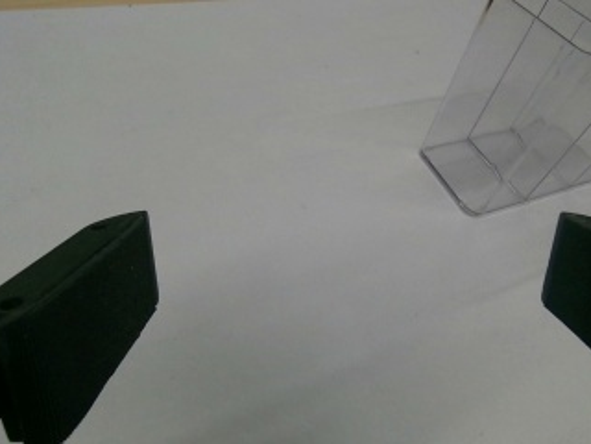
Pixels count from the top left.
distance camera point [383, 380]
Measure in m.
approximately 0.164 metres
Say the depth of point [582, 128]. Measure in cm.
approximately 18.8 centimetres
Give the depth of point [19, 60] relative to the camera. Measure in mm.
approximately 260 millimetres
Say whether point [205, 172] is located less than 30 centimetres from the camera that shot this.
yes
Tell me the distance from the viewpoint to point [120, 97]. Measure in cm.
approximately 25.0 centimetres
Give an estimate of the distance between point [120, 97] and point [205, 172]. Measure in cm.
approximately 8.1 centimetres
